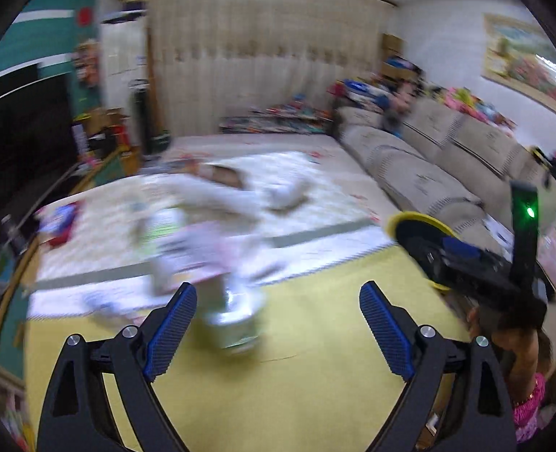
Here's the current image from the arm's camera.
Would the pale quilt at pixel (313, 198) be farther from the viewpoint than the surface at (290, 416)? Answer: yep
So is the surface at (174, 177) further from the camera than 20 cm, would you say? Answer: yep
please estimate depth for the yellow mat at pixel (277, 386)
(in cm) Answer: 17.5 cm
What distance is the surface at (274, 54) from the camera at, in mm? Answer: 2127 mm
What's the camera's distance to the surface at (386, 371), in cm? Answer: 18.5 cm
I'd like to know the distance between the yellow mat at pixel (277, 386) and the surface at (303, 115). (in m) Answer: 2.686 m
